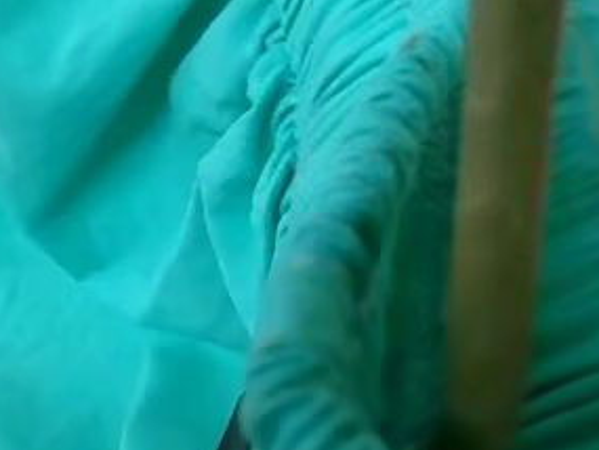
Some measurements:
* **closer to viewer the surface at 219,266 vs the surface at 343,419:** The surface at 343,419.
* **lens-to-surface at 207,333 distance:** 100 mm.
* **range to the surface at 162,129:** 105 mm.
